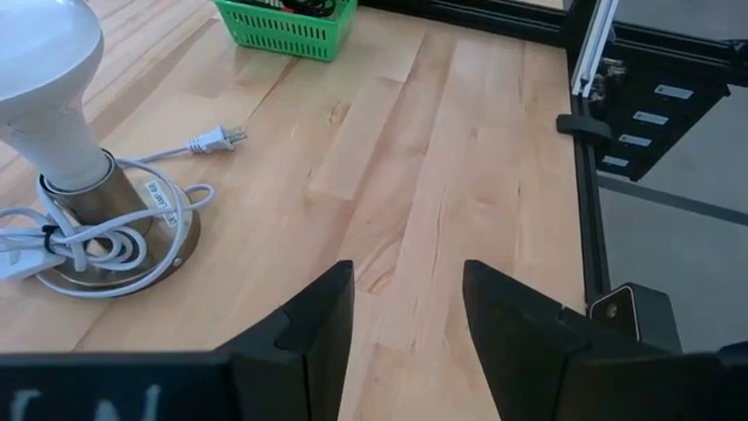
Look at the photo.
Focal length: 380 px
Based on this wrist cam shot, is the frosted white lamp dome left of where the TCP is now? (yes/no)
Yes

In the wrist cam view, is the frosted white lamp dome up or down from where the gripper points, and by how much? Tell me briefly.
7.4 cm up in the wrist view.

